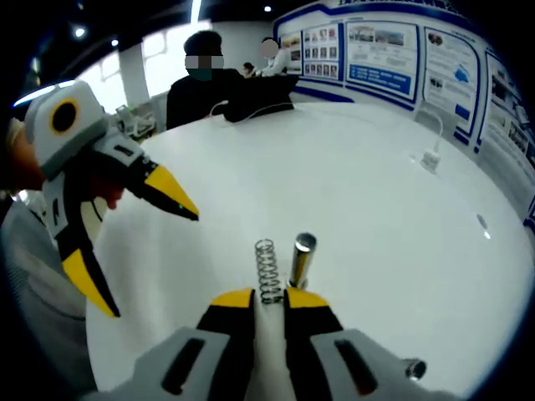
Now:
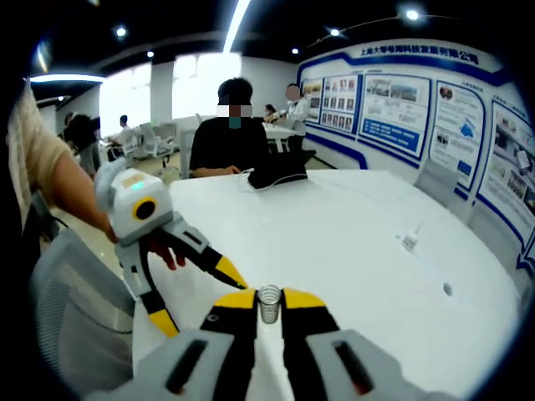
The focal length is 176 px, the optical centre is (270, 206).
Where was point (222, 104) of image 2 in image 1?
[190, 56]
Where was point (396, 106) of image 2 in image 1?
[383, 50]
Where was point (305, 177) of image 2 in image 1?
[290, 107]
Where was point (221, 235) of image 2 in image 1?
[188, 170]
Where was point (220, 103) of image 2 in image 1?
[187, 55]
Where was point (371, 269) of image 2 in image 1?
[394, 188]
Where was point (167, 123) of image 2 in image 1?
[145, 102]
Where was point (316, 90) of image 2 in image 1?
[295, 43]
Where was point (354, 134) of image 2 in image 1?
[340, 80]
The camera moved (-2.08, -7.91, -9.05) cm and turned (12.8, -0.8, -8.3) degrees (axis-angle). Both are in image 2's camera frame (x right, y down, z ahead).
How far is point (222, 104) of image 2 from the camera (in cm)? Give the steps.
Match in image 1: (190, 56)
Lens distortion: too large to triangulate
Estimated depth ≈ 78.7 cm
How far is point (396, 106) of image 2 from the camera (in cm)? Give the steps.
Match in image 1: (383, 50)
Lens distortion: too large to triangulate
Estimated depth ≈ 158.3 cm
